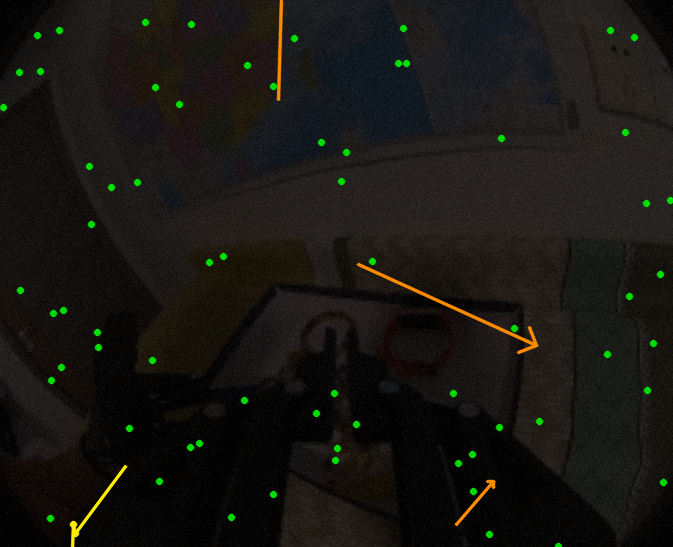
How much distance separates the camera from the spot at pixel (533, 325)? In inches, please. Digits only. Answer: 7.3
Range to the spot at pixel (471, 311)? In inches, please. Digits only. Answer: 8.3
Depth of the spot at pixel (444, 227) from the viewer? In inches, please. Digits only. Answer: 10.7
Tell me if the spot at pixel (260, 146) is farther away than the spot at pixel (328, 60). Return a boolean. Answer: True
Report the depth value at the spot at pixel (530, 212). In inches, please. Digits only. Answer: 8.3
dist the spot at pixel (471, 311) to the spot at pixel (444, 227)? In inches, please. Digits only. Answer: 4.2
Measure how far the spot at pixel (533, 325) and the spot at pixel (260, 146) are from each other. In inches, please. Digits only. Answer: 15.0
